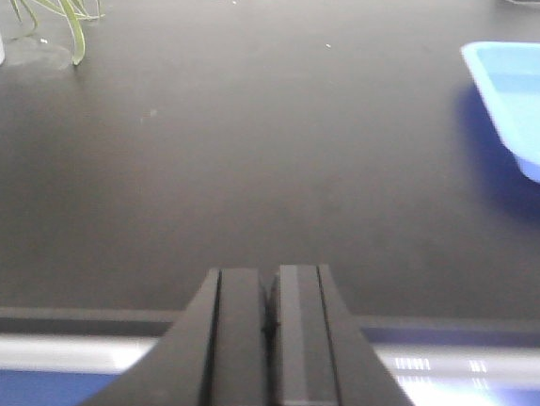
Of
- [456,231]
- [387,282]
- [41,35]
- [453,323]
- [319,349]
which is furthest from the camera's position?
[41,35]

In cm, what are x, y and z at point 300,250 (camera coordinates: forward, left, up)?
(31.0, -2.0, -3.1)

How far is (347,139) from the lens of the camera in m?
0.417

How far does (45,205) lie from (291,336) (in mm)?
312

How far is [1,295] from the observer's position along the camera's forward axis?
0.285 m

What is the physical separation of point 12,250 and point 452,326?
11.02 inches

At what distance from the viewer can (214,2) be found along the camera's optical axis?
76.0cm

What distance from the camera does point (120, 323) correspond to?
0.271 m

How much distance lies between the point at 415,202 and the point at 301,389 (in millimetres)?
288

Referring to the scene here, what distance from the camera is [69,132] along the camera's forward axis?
436 mm

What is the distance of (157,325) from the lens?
268 mm

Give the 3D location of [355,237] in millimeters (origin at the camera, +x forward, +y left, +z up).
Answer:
(318, -58, -24)

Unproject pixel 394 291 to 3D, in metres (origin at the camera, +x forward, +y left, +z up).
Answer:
(0.282, -0.074, -0.053)

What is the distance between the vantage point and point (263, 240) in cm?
31.7

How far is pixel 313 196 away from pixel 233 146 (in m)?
0.098

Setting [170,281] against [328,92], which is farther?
[328,92]

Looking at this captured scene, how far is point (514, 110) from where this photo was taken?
451 mm

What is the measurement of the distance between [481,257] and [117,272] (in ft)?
0.761

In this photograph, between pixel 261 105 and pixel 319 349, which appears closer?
pixel 319 349

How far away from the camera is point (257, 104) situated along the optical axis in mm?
476

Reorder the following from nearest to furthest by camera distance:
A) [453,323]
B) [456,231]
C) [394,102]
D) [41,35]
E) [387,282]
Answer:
1. [453,323]
2. [387,282]
3. [456,231]
4. [394,102]
5. [41,35]

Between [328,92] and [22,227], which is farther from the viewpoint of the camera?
[328,92]

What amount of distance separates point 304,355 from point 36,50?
643 mm
